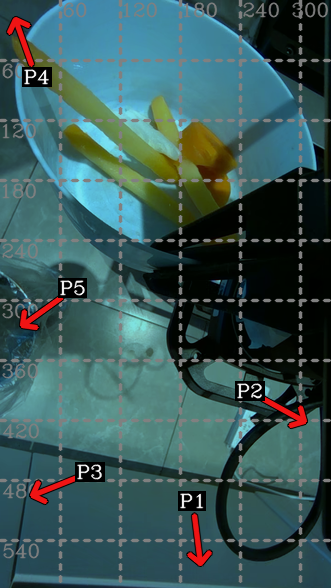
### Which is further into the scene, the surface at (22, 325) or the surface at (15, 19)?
The surface at (15, 19)

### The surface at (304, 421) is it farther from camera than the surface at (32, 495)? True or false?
True

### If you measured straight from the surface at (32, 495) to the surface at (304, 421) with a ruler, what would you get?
34.7 in

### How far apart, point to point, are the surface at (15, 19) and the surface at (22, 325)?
32.0 in

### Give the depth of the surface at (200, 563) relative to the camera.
18.1 in

